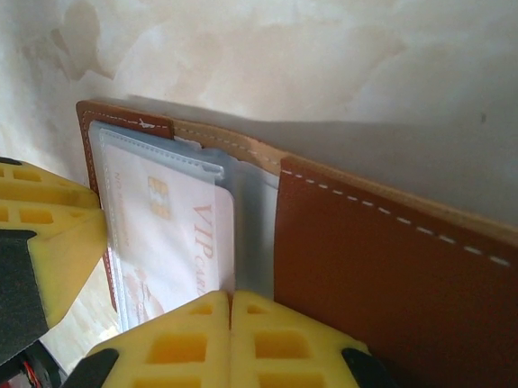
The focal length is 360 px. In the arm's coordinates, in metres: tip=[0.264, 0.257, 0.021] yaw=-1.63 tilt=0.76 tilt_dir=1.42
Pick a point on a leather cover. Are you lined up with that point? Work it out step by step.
Leather cover: pixel (413, 275)
Where the gripper would land if it went straight down: (249, 296)
Error right in the picture ≈ 0.039 m
Error up in the picture ≈ 0.029 m
Picture right, in the arm's axes = (cos(yaw), sin(yaw)) = (cos(-1.63), sin(-1.63)) = (-0.059, -0.998)
Picture up, in the arm's axes = (-sin(yaw), cos(yaw)) = (0.998, -0.059)
Move = error right × picture right + error up × picture up = 0.039 × (-0.059, -0.998) + 0.029 × (0.998, -0.059) = (0.027, -0.041) m
Goal = tip + move = (0.264, 0.257) + (0.027, -0.041) = (0.291, 0.216) m
Length of the move = √(0.027² + (-0.041)²) = 0.049 m
Lined up (within 0.02 m)? 0.049 ≥ 0.02, so no
